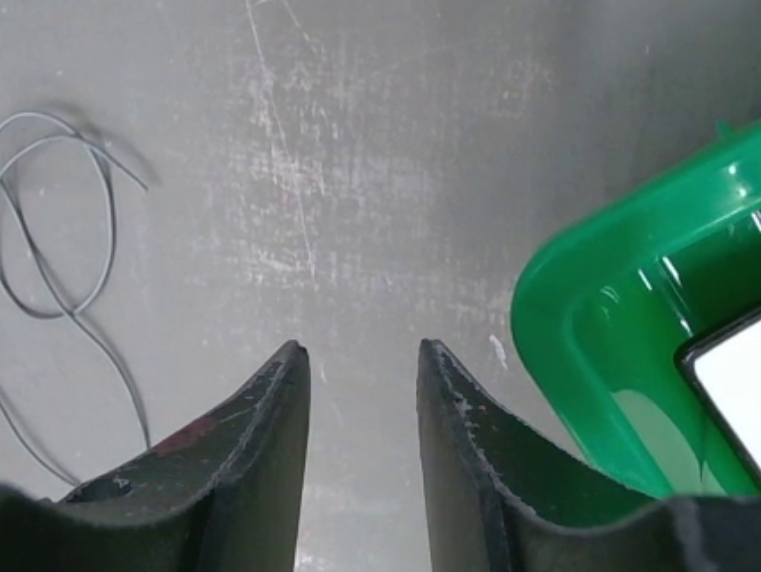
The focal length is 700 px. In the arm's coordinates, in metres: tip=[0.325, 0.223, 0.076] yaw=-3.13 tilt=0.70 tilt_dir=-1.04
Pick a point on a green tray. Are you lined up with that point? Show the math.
Green tray: at (613, 281)
Spot straight below the gripper: (447, 275)
Offset right in the picture: about 0.049 m
Offset up in the picture: about 0.023 m
Picture right, in the arm's axes = (cos(yaw), sin(yaw)) = (cos(-3.13), sin(-3.13)) = (-1.000, -0.012)
Picture up, in the arm's axes = (-sin(yaw), cos(yaw)) = (0.012, -1.000)
Move = offset right * picture right + offset up * picture up = 0.049 * (-1.000, -0.012) + 0.023 * (0.012, -1.000) = (-0.049, -0.024) m
Goal = tip + move = (0.325, 0.223) + (-0.049, -0.024) = (0.276, 0.199) m
Distance to move = sqrt((-0.049)^2 + (-0.024)^2) = 0.055 m
Lined up (within 0.02 m)? 0.055 >= 0.02, so no
